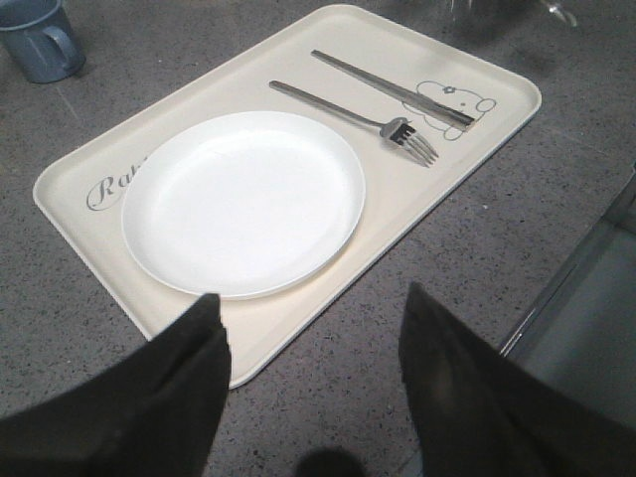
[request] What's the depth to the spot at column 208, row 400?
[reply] About 9.6 centimeters
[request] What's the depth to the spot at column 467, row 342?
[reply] About 9.1 centimeters
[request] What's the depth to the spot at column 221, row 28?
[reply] About 55.8 centimeters
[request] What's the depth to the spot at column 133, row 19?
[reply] About 59.0 centimeters
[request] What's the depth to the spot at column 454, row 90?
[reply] About 44.7 centimeters
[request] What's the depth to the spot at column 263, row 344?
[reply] About 31.0 centimeters
